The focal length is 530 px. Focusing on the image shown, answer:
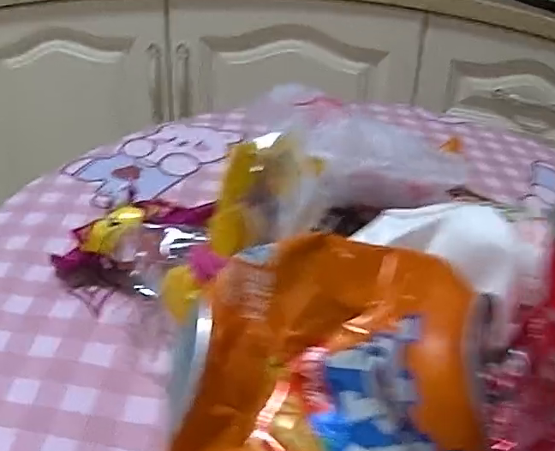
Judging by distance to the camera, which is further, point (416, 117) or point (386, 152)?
point (416, 117)

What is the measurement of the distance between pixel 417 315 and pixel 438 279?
0.014 meters

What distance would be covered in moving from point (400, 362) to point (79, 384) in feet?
0.396

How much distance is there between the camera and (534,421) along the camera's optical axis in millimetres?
116

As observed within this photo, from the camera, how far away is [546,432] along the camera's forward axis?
0.366 feet

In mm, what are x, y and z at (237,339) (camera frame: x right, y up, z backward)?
(-12, -35, -161)

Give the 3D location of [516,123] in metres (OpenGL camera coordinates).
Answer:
(0.415, 0.186, -0.840)

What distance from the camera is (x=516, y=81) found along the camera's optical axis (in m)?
0.802

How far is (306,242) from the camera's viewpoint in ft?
0.563

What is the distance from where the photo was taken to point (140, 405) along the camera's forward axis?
17.8cm

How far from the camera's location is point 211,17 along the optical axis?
79.2 cm

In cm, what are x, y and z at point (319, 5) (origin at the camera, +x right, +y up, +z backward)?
(7.3, 34.3, -77.3)

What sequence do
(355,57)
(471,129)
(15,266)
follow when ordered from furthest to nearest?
(355,57), (471,129), (15,266)

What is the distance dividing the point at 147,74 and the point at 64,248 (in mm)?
654

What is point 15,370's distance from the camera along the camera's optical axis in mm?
185

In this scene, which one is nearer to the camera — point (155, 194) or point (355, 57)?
point (155, 194)

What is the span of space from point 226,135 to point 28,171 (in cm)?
71.8

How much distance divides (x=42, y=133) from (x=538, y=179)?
2.753 feet

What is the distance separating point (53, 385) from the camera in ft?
0.594

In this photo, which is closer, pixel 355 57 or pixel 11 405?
pixel 11 405

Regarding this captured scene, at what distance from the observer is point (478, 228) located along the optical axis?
0.640 ft

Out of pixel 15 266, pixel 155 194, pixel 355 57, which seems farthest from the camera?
pixel 355 57

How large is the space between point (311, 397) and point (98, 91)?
0.828 metres
